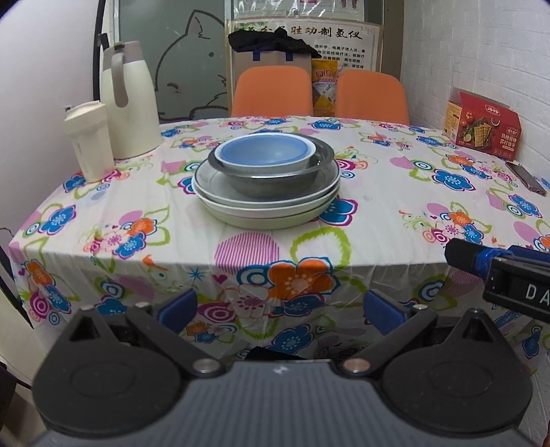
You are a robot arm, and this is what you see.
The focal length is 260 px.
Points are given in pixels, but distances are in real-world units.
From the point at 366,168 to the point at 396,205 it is 11.2 centimetres.
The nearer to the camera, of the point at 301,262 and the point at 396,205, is the point at 301,262.
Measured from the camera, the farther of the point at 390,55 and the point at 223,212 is the point at 390,55.
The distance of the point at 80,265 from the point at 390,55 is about 176.4 centimetres.
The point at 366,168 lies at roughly 39.7 centimetres from the camera.
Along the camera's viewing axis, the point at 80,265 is 23.5 centimetres out.
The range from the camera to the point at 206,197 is 25.8 centimetres.
